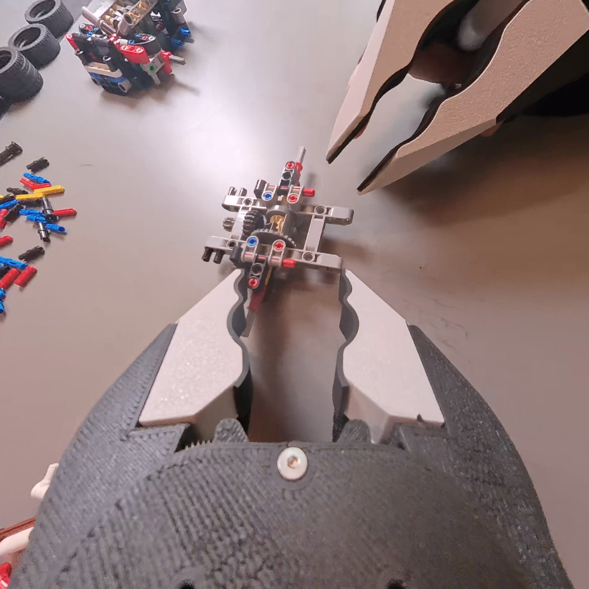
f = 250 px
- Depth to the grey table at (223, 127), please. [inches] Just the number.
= 8.1
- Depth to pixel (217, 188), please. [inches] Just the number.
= 7.4
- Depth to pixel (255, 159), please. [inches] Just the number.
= 7.6
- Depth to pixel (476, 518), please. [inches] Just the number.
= 1.7
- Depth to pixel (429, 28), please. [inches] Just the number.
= 4.1
